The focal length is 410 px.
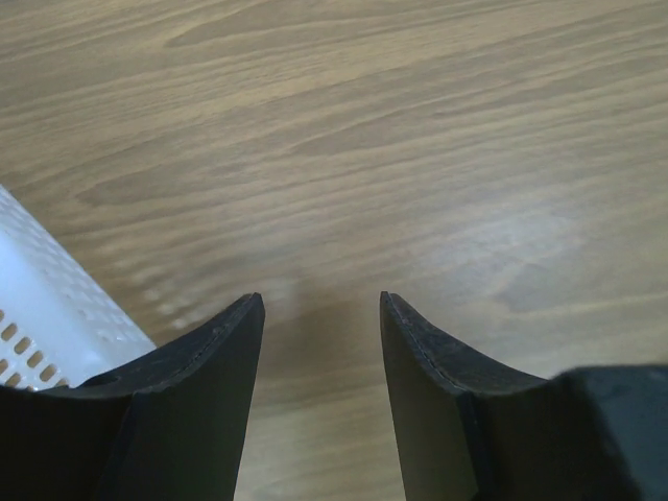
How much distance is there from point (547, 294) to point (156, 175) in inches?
8.11

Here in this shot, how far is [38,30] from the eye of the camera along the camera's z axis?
0.700 ft

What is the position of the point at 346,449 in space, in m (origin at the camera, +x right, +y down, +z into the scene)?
(0.004, 0.095, 0.201)

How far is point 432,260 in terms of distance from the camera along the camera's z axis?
20.3 centimetres

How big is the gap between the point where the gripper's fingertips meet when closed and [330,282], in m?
0.055

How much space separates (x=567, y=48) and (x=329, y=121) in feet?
0.412

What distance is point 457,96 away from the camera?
8.07 inches

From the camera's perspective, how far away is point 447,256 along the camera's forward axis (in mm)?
203

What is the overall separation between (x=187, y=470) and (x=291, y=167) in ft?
0.513

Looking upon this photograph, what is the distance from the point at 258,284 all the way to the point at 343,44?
13.0cm

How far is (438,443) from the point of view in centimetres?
6.7

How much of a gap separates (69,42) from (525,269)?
0.263 meters

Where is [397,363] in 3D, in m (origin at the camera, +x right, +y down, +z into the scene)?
(0.016, 0.028, 0.108)

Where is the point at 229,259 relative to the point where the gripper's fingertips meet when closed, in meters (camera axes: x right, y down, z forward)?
(-0.049, -0.015, 0.057)

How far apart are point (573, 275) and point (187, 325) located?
0.194 meters

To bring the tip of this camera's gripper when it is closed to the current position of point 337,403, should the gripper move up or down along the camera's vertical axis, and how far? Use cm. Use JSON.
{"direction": "down", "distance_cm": 5.7}

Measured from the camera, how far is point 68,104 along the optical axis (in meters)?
0.211

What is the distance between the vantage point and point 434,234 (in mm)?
203

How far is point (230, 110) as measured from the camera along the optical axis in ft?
0.685

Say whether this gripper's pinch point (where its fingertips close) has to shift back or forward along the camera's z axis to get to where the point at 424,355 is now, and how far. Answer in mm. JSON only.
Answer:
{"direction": "back", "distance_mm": 63}

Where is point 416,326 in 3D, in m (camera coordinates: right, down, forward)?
(0.021, 0.018, 0.106)

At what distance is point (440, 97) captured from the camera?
0.205m
